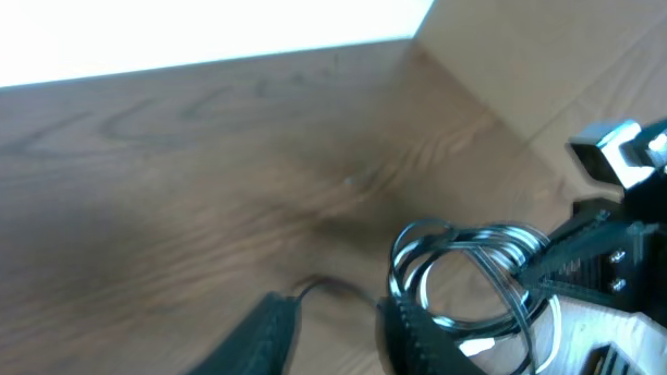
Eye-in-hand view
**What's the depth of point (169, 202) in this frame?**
Depth: 42.1 cm.

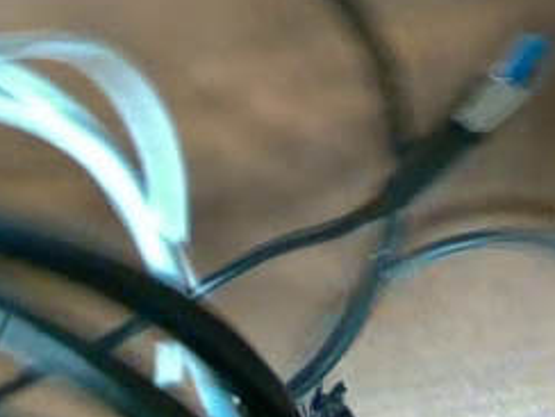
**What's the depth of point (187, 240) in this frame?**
Depth: 26.0 cm.

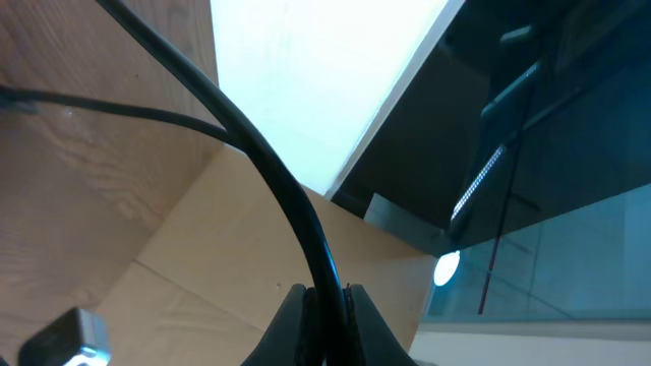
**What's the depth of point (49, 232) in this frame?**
Depth: 50.5 cm.

